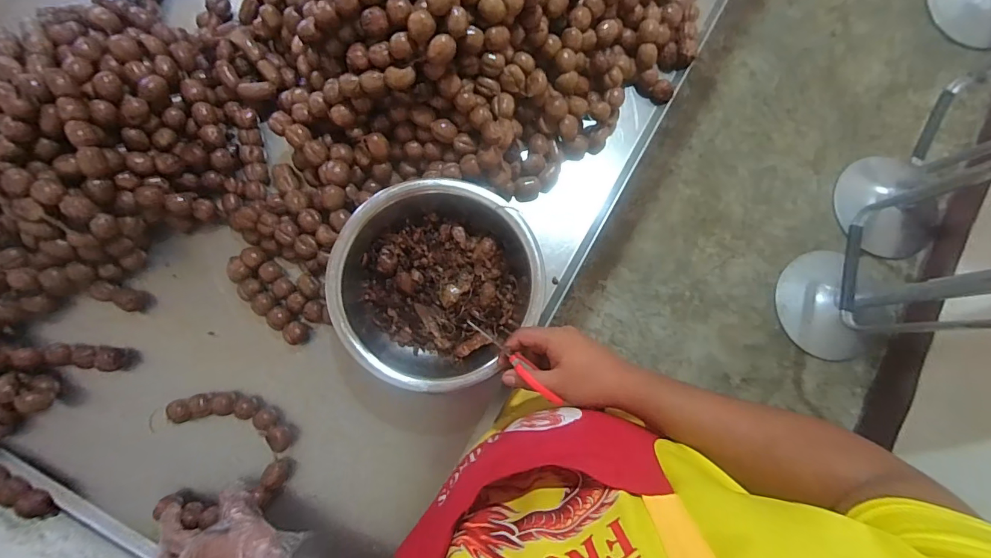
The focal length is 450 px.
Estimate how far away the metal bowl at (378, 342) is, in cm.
66.5
